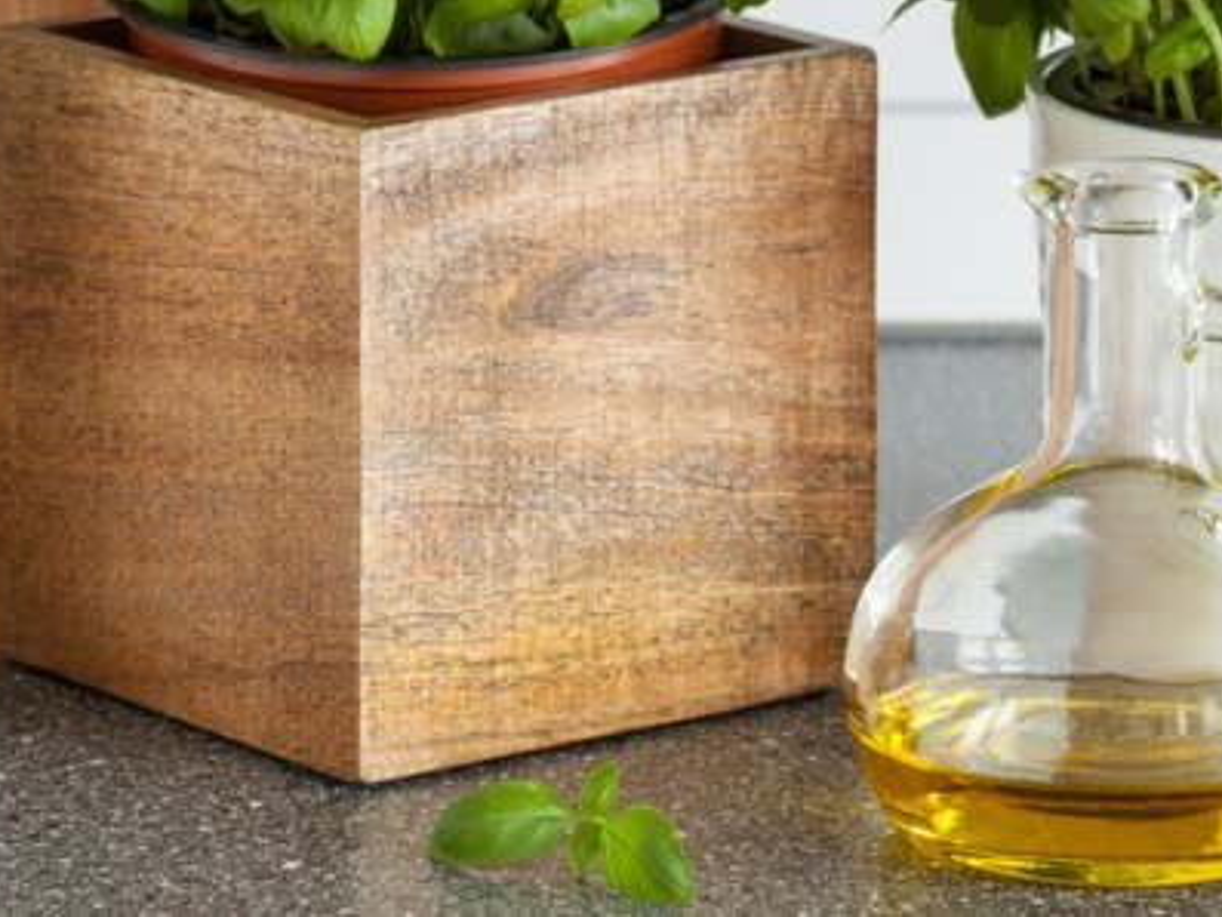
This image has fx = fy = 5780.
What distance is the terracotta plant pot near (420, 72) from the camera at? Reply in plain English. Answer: In camera coordinates, the terracotta plant pot near (420, 72) has a depth of 41.7 in.
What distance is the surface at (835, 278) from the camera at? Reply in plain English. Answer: In camera coordinates, the surface at (835, 278) has a depth of 43.2 in.
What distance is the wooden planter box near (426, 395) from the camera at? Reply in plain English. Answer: In camera coordinates, the wooden planter box near (426, 395) has a depth of 41.3 in.
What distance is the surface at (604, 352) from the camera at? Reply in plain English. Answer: In camera coordinates, the surface at (604, 352) has a depth of 42.1 in.
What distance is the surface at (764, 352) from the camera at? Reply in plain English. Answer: In camera coordinates, the surface at (764, 352) has a depth of 42.9 in.
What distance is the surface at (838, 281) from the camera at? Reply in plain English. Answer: In camera coordinates, the surface at (838, 281) has a depth of 43.2 in.
